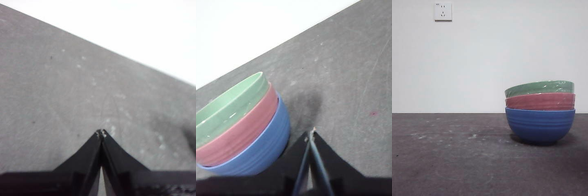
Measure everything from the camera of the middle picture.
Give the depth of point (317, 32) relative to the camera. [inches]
25.9 inches
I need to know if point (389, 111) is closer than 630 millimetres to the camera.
yes
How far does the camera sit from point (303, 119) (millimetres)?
358 millimetres
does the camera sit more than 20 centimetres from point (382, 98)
yes
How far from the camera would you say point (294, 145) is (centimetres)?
10.8 centimetres
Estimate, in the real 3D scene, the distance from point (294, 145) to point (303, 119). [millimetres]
251 millimetres
